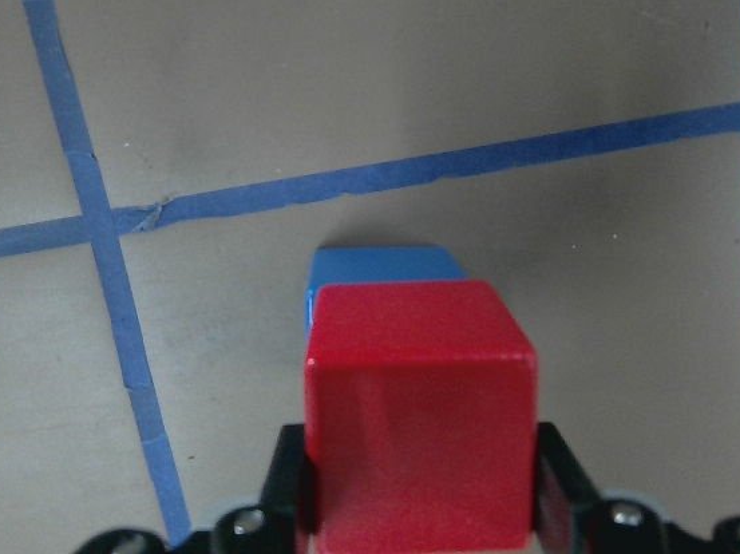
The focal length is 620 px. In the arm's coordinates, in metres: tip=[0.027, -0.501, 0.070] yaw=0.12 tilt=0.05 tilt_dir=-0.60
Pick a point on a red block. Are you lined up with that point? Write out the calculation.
Red block: pixel (423, 367)
Where the gripper would land: (416, 456)
Offset right in the image ≈ 0.000 m
Offset up in the image ≈ 0.032 m
Image right, in the arm's axes = (cos(yaw), sin(yaw)) = (cos(0.12), sin(0.12)) = (0.993, 0.120)
Image up, in the arm's axes = (-sin(yaw), cos(yaw)) = (-0.120, 0.993)
Move = offset right × image right + offset up × image up = 0.000 × (0.993, 0.120) + 0.032 × (-0.120, 0.993) = (-0.004, 0.032) m
New position = tip + move = (0.027, -0.501) + (-0.004, 0.032) = (0.023, -0.469) m
Distance to move = √((-0.004)² + 0.032²) = 0.032 m
Lined up (within 0.02 m)? 0.032 ≥ 0.02, so no
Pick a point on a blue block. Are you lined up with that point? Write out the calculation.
Blue block: pixel (336, 266)
Where the gripper would land: (416, 456)
Offset right in the image ≈ -0.020 m
Offset up in the image ≈ 0.041 m
Image right, in the arm's axes = (cos(yaw), sin(yaw)) = (cos(0.12), sin(0.12)) = (0.993, 0.120)
Image up, in the arm's axes = (-sin(yaw), cos(yaw)) = (-0.120, 0.993)
Move = offset right × image right + offset up × image up = -0.020 × (0.993, 0.120) + 0.041 × (-0.120, 0.993) = (-0.025, 0.038) m
New position = tip + move = (0.027, -0.501) + (-0.025, 0.038) = (0.002, -0.463) m
Distance to move = √((-0.025)² + 0.038²) = 0.045 m
Lined up (within 0.02 m)? 0.045 ≥ 0.02, so no
